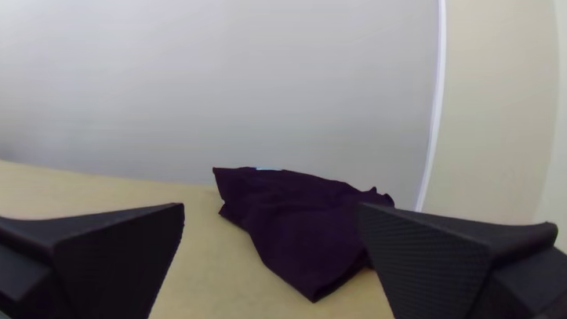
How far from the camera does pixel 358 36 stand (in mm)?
599

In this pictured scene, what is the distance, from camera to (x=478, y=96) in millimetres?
518

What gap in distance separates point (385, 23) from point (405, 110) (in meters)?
0.24

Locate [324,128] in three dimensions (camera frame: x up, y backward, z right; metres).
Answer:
(0.076, -0.650, 0.100)

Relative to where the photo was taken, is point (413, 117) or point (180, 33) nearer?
point (180, 33)

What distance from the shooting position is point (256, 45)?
0.58 meters

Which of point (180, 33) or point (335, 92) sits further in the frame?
point (335, 92)

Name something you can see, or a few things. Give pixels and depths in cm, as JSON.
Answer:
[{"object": "dark garment", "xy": [290, 222], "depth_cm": 34.7}]

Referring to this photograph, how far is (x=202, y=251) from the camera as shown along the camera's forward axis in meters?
0.33

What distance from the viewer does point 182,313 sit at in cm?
21.8

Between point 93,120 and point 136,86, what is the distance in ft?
0.50

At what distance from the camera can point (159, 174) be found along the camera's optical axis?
621 mm

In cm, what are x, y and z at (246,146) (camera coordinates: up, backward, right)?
(2.9, -63.5, -8.7)

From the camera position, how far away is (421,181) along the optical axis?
0.74 m

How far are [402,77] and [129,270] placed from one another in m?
0.73

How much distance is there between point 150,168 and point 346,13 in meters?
0.62

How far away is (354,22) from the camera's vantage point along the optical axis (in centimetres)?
58.8
